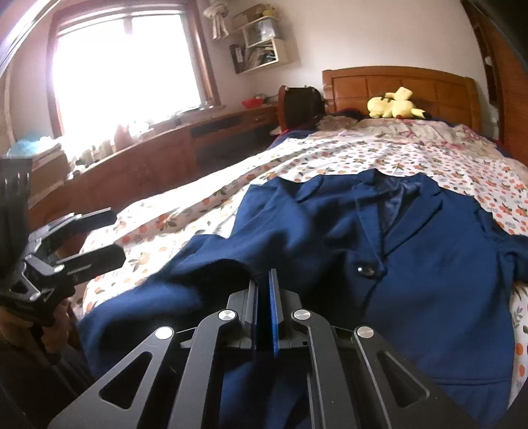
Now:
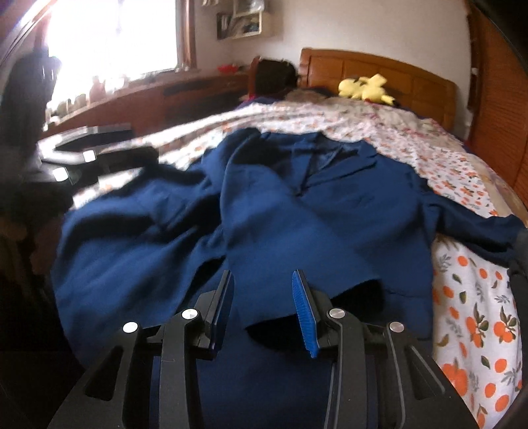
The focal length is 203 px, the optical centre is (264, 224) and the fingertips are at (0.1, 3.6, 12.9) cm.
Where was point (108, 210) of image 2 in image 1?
[145, 307]
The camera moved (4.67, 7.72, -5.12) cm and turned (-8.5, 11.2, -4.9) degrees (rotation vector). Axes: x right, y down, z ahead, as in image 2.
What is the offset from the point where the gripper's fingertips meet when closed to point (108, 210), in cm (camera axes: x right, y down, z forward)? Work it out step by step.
In image 1: (145, 307)
Lens distortion: too large to triangulate
Depth ≈ 23.0 cm
Right of the camera ≈ -22.6 cm
Down from the camera ≈ -2.1 cm
From the fingertips = (right, down, depth) − fingertips = (-22.6, -2.1, 23.0) − (0.1, 3.6, 12.9) = (-22.7, -5.7, 10.1) cm
Between the fingers? no
